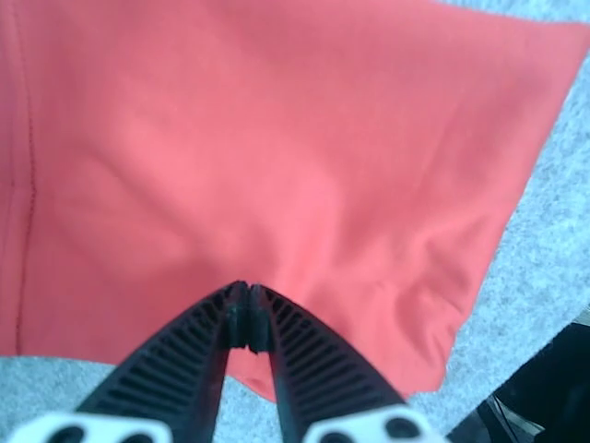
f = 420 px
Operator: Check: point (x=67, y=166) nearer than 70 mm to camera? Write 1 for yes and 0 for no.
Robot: 0
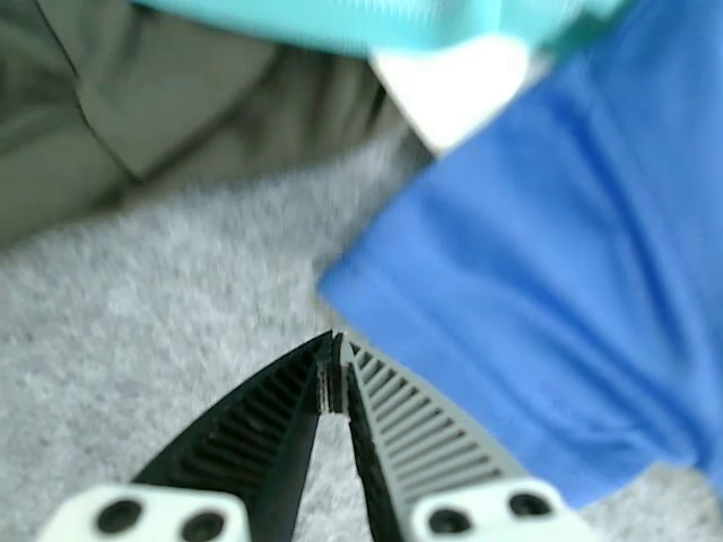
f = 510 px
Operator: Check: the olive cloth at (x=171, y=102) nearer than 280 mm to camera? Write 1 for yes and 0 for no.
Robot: 1
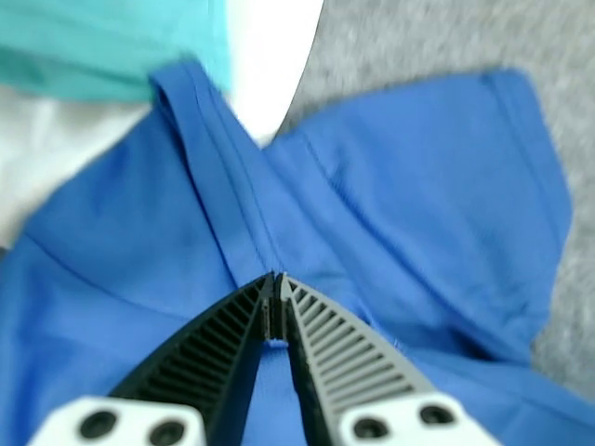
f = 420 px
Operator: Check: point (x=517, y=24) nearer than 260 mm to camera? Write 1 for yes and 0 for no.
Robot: 1
